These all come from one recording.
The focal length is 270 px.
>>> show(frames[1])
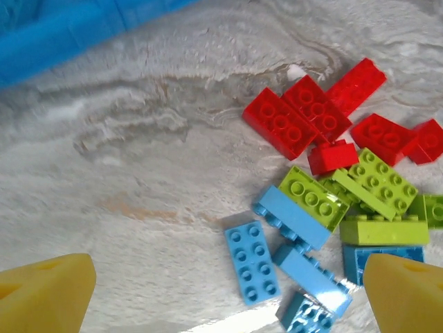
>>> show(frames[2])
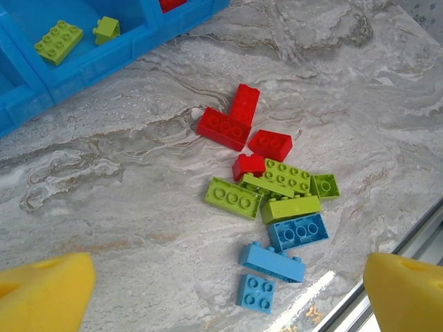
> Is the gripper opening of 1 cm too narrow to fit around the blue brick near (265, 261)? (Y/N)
Y.
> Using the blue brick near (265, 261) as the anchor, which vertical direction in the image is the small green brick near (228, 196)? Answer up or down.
Up.
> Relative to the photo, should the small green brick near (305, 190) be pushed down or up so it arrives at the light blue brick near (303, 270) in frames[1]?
Down.
